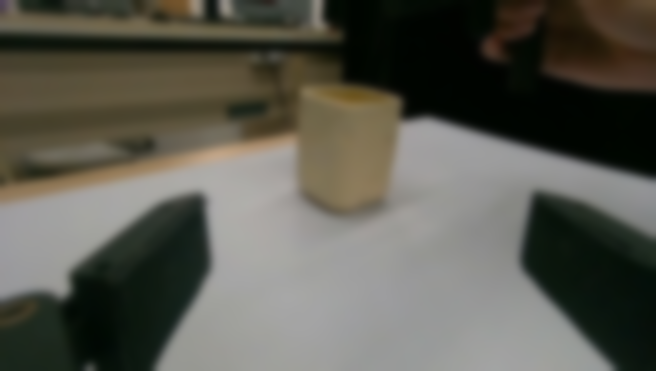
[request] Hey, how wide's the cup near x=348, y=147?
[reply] 3.8 inches
